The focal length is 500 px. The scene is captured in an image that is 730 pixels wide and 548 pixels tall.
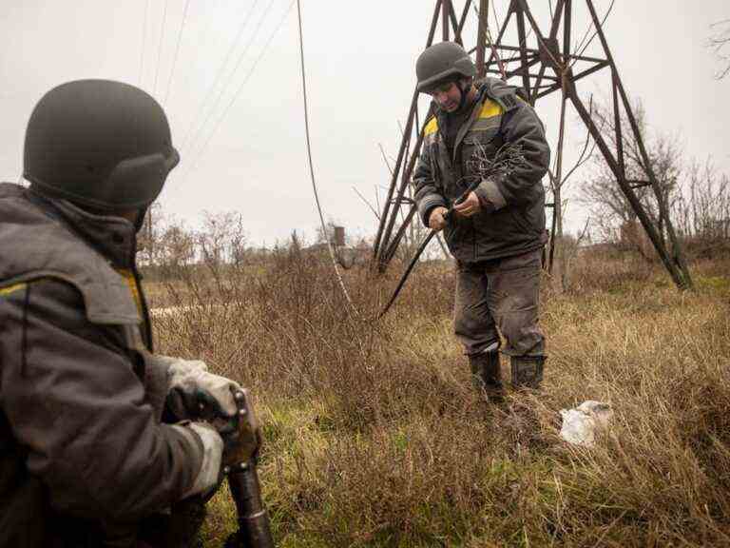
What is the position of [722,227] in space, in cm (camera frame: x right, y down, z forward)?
(1097, -141, 1520)

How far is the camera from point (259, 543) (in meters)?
1.28

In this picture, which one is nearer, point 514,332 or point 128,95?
point 128,95

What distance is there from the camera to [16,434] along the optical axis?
89 centimetres

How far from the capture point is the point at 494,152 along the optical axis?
9.58 ft

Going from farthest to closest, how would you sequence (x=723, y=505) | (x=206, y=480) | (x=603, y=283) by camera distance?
1. (x=603, y=283)
2. (x=723, y=505)
3. (x=206, y=480)

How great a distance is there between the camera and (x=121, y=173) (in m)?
1.17

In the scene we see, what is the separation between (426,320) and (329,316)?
1469 millimetres

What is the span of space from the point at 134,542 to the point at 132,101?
102 cm

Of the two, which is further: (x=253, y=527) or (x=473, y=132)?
(x=473, y=132)

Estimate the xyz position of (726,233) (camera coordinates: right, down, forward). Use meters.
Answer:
(10.87, -1.21, 14.90)

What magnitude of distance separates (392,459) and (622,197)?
2254cm

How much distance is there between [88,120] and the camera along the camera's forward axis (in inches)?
44.5

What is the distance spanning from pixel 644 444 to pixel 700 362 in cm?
107

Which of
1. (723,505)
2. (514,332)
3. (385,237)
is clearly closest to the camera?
(723,505)

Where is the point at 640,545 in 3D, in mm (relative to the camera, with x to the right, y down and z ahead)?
(875, 863, 1576)

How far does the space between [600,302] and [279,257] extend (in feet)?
12.1

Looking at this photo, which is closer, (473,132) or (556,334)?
(473,132)

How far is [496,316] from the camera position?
9.66 ft

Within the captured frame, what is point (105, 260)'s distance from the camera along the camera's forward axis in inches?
43.5

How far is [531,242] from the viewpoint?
9.50 ft

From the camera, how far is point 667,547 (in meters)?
1.52

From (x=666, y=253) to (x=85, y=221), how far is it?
21.7 feet
